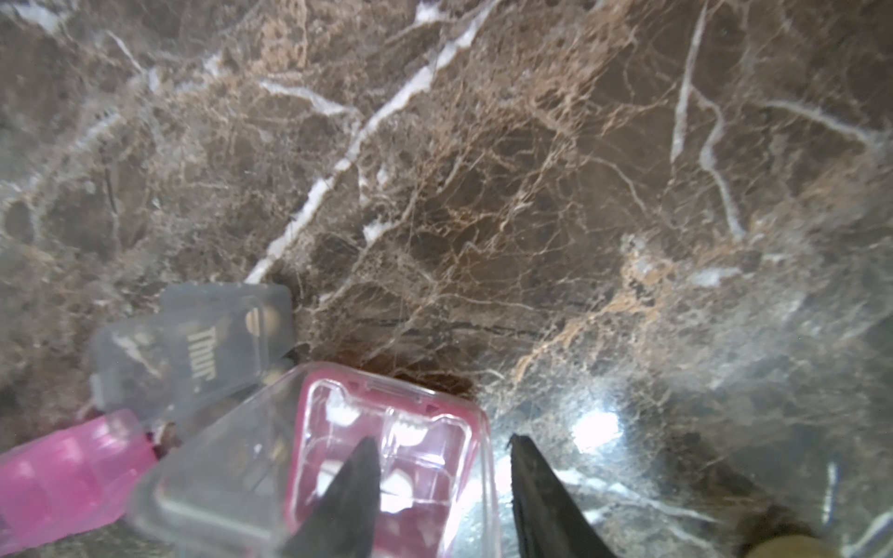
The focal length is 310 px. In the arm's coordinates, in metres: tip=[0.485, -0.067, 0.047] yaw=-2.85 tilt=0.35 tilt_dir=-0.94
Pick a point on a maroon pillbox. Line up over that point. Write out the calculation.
Maroon pillbox: pixel (411, 411)
Where the gripper would land: (452, 423)
Offset right in the picture ≈ -0.015 m
Offset up in the picture ≈ 0.003 m
Picture right, in the arm's axes = (cos(yaw), sin(yaw)) = (cos(-2.85), sin(-2.85)) = (-0.958, -0.287)
Picture up, in the arm's axes = (-sin(yaw), cos(yaw)) = (0.287, -0.958)
Move = offset right * picture right + offset up * picture up = -0.015 * (-0.958, -0.287) + 0.003 * (0.287, -0.958) = (0.015, 0.001) m
Goal = tip + move = (0.485, -0.067) + (0.015, 0.001) = (0.500, -0.066) m
Length of the move = sqrt(0.015^2 + 0.001^2) = 0.015 m
Lined up already (within 0.02 m)? 0.015 < 0.02, so yes
